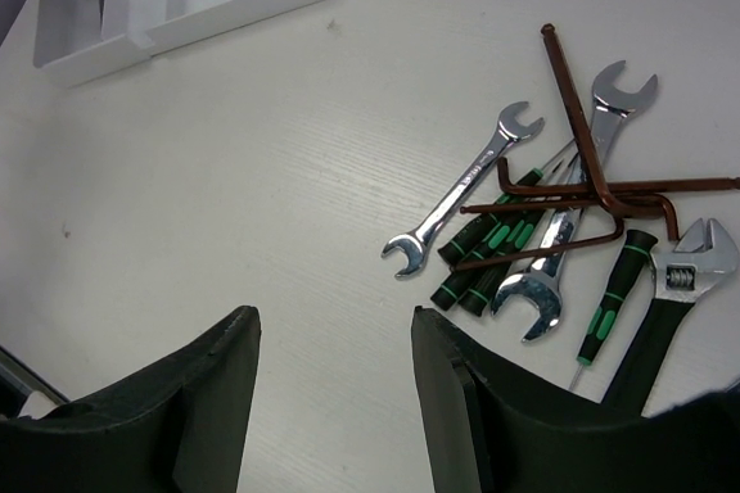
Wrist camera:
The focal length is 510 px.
I need to know whether the silver open-end wrench at 510,132 is less than 500 mm from the hand's fingertips. Return a boolean. -> True
how far is the green-banded black screwdriver at 639,243 away from the gripper tips
No need to be exact. -> 276 mm.
